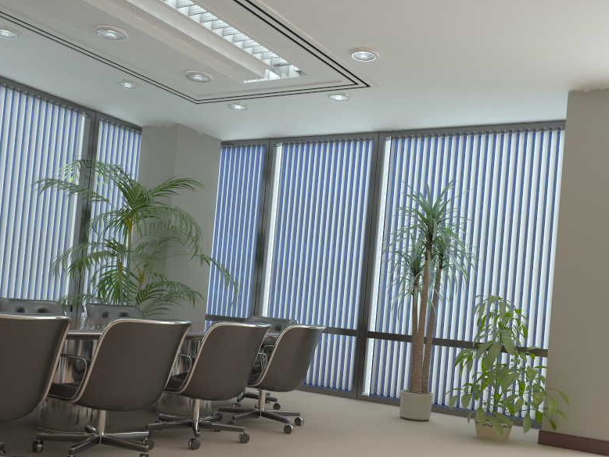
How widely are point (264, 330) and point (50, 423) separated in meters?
1.60

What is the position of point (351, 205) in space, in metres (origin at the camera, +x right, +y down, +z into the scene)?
(0.55, -0.26, 8.15)

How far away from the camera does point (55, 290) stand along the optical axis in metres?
7.84

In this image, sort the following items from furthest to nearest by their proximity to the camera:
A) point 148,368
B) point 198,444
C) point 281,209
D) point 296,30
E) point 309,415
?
point 281,209 → point 309,415 → point 296,30 → point 198,444 → point 148,368

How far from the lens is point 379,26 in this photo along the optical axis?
506 centimetres

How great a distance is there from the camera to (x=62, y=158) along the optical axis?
26.0ft

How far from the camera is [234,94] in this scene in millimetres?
7017

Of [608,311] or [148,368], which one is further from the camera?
[608,311]

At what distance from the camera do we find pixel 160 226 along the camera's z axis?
780 centimetres

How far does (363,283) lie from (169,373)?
3875 millimetres

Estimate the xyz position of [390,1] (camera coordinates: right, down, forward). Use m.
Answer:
(0.57, -1.48, 4.65)

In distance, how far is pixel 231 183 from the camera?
917 cm

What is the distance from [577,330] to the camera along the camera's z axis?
5.64m

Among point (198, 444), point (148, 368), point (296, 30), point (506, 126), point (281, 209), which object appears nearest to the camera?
point (148, 368)

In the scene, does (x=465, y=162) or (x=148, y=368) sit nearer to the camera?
(x=148, y=368)

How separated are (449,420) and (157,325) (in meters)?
3.74

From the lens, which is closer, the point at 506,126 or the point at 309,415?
the point at 309,415

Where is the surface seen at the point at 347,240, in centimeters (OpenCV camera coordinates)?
(51, 15, 811)

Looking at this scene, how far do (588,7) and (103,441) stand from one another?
4032 millimetres

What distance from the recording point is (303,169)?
8.53 meters

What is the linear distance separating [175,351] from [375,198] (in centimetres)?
414

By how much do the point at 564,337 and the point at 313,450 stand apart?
2.43m

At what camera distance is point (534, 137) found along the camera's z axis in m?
7.10
